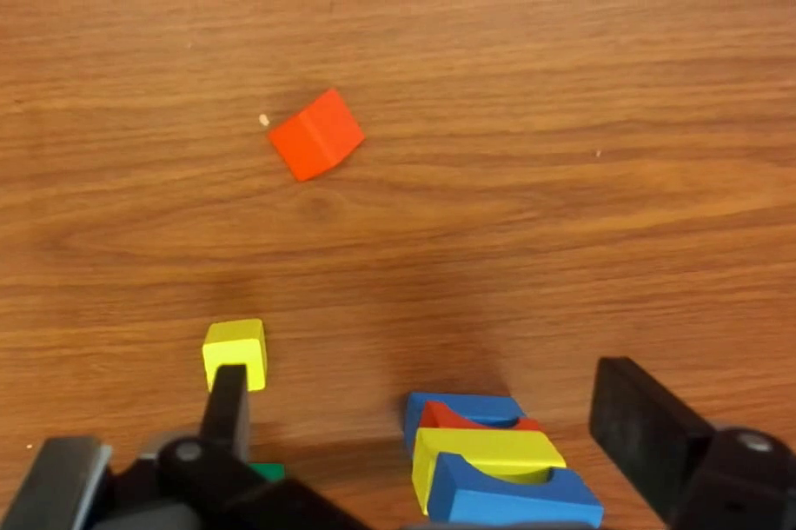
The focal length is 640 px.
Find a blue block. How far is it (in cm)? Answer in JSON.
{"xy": [475, 498], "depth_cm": 25.8}
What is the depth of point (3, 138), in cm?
31.8
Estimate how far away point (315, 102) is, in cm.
29.0
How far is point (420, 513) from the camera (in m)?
0.399
